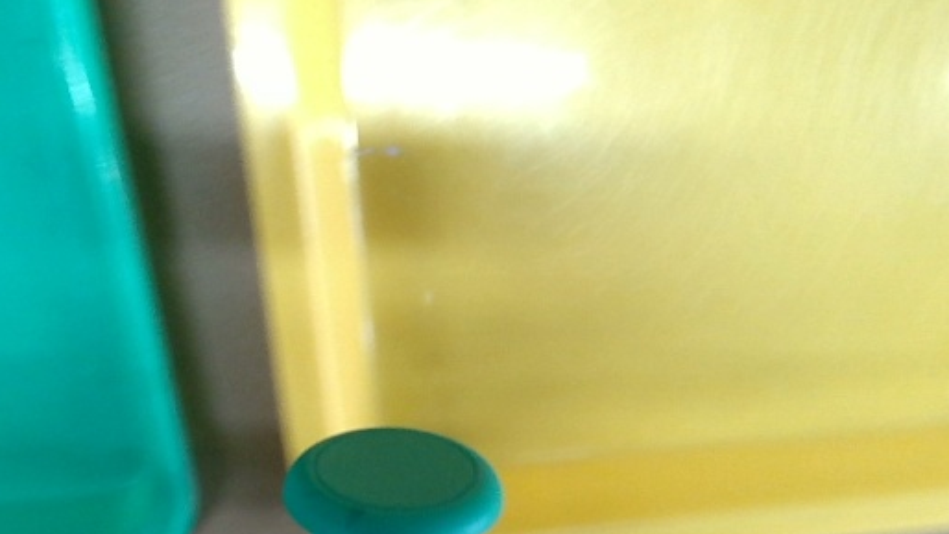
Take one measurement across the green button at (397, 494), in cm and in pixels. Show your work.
True size ≈ 3.9 cm
Opposite edges: (285, 494), (501, 494)
Size in pixels = 501 - 285 = 216 px
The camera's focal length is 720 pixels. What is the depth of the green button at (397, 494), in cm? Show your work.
Depth = focal length * true size / size in pixels = 720 * 3.9 / 216 = 13.0 cm
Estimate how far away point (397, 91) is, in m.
0.20
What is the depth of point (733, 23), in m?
0.20
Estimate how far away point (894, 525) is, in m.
0.23
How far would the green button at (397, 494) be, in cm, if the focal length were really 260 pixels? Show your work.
Depth = focal length * true size / size in pixels = 260 * 3.9 / 216 = 4.7 cm
